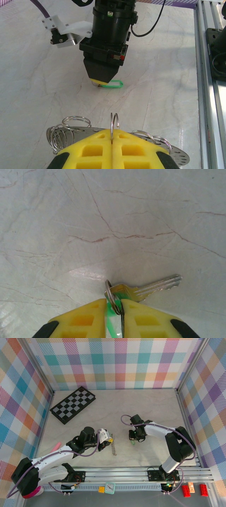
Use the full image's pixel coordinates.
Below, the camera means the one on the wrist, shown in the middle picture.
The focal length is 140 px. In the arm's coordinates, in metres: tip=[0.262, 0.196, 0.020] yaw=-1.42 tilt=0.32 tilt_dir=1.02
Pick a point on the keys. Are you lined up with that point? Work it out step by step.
Keys: pixel (152, 287)
Spot straight below the gripper: (115, 302)
Gap right in the picture ≈ 0.024 m
Gap up in the picture ≈ 0.012 m
Picture right, in the arm's axes = (cos(yaw), sin(yaw)) = (cos(-1.42), sin(-1.42)) = (0.150, -0.989)
Picture up, in the arm's axes = (-sin(yaw), cos(yaw)) = (0.989, 0.150)
Move = gap right × picture right + gap up × picture up = 0.024 × (0.150, -0.989) + 0.012 × (0.989, 0.150) = (0.015, -0.022) m
Target = tip + move = (0.262, 0.196) + (0.015, -0.022) = (0.277, 0.174) m
Distance to move = √(0.015² + (-0.022)²) = 0.027 m
Lined up (within 0.02 m)? 0.027 ≥ 0.02, so no
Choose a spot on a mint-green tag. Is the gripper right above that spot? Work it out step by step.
Mint-green tag: pixel (112, 314)
Spot straight below the gripper: (115, 302)
Gap right in the picture ≈ -0.003 m
Gap up in the picture ≈ -0.014 m
Picture right, in the arm's axes = (cos(yaw), sin(yaw)) = (cos(-1.42), sin(-1.42)) = (0.150, -0.989)
Picture up, in the arm's axes = (-sin(yaw), cos(yaw)) = (0.989, 0.150)
Move = gap right × picture right + gap up × picture up = -0.003 × (0.150, -0.989) + (-0.014) × (0.989, 0.150) = (-0.014, 0.001) m
Target = tip + move = (0.262, 0.196) + (-0.014, 0.001) = (0.248, 0.197) m
Distance to move = √((-0.014)² + 0.001²) = 0.014 m
Lined up (within 0.02 m)? 0.014 < 0.02, so yes
